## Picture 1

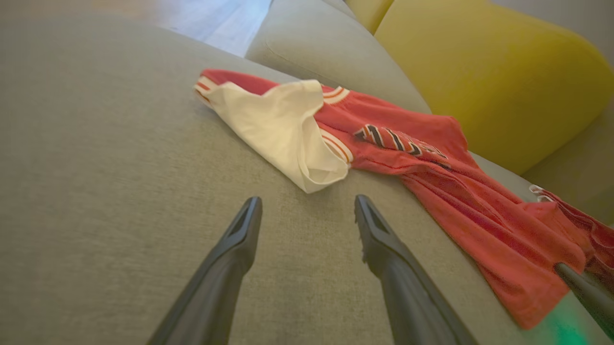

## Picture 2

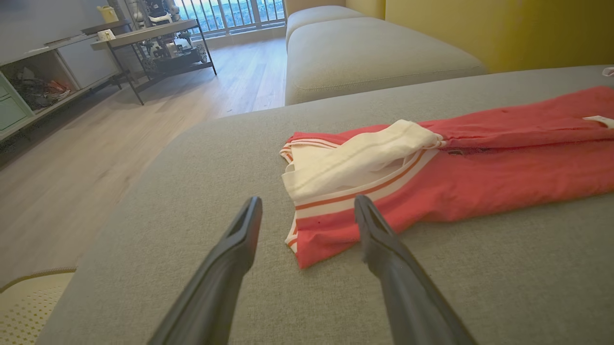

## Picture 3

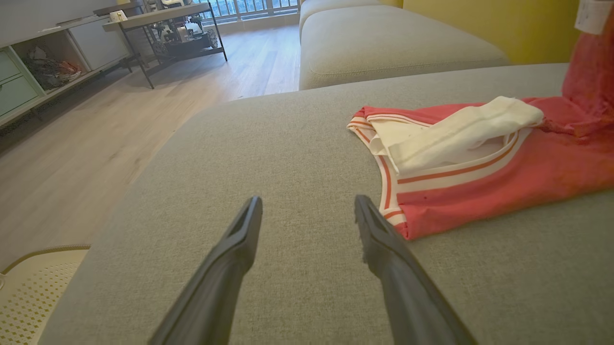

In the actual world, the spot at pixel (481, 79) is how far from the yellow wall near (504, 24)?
The estimated distance from the yellow wall near (504, 24) to the spot at pixel (481, 79) is 49.1 centimeters.

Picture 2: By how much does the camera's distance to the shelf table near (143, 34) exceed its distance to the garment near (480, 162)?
Measured from the camera, the shelf table near (143, 34) sits behind the garment near (480, 162) by 136.8 centimeters.

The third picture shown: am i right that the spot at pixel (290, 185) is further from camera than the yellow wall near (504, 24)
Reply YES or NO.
NO.

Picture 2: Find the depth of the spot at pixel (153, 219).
In camera coordinates, the spot at pixel (153, 219) has a depth of 26.1 centimeters.

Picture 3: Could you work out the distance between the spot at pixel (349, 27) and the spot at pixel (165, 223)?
The real-world distance between the spot at pixel (349, 27) and the spot at pixel (165, 223) is approximately 93.8 centimeters.

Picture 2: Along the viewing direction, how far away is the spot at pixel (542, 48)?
In camera coordinates, the spot at pixel (542, 48) has a depth of 54.0 centimeters.

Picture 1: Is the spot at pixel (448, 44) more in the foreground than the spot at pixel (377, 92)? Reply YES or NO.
NO.

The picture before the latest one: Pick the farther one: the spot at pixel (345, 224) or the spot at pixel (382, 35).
Of the spot at pixel (345, 224) and the spot at pixel (382, 35), the more distant from the viewpoint is the spot at pixel (382, 35).

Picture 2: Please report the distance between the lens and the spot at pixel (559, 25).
Seen from the camera, the spot at pixel (559, 25) lies at a depth of 50.2 centimeters.

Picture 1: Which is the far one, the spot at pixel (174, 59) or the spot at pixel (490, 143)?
Looking at the spot at pixel (174, 59) and the spot at pixel (490, 143), the one further back is the spot at pixel (490, 143).

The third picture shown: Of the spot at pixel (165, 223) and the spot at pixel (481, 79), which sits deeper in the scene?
Checking the spot at pixel (165, 223) against the spot at pixel (481, 79), the farther from the camera turns out to be the spot at pixel (481, 79).

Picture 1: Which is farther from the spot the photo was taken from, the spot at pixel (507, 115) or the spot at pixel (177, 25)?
Between the spot at pixel (177, 25) and the spot at pixel (507, 115), the one that lies farther from the camera is the spot at pixel (177, 25).

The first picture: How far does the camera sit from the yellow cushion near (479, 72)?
The picture puts the yellow cushion near (479, 72) at a depth of 64.2 centimeters.

